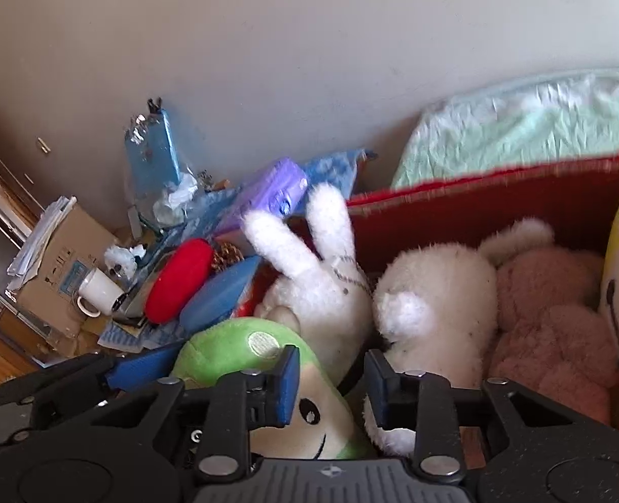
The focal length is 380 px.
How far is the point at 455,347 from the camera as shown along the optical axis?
0.15 meters

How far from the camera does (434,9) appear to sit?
17.03 inches

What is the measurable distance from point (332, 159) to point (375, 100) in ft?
0.41

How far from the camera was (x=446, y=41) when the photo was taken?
46.3 cm

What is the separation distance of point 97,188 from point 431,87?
1.28m

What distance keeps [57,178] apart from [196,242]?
1.33 m

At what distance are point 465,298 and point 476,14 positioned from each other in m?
0.45

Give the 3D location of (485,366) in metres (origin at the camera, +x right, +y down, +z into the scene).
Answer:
(0.083, 0.055, 0.161)

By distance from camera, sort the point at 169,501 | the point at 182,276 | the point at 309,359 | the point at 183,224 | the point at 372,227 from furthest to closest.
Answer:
the point at 183,224 → the point at 182,276 → the point at 372,227 → the point at 309,359 → the point at 169,501

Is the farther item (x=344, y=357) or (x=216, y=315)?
(x=216, y=315)

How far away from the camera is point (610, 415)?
0.10m

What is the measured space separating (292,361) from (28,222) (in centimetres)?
170.9

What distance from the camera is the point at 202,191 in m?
0.87

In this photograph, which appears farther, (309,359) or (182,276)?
(182,276)

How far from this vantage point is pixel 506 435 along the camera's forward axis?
6.0cm

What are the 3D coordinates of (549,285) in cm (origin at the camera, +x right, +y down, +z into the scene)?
(11.6, 1.6, 15.6)

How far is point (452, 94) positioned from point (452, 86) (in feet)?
0.04

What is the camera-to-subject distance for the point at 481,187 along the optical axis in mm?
185

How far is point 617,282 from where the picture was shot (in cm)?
11.2

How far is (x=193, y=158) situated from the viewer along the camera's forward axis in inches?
36.11

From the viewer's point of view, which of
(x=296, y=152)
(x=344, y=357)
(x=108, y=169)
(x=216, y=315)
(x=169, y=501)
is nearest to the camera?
(x=169, y=501)

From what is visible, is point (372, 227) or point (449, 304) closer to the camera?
point (449, 304)

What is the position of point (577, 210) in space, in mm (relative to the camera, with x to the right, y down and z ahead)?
(141, -23, 163)
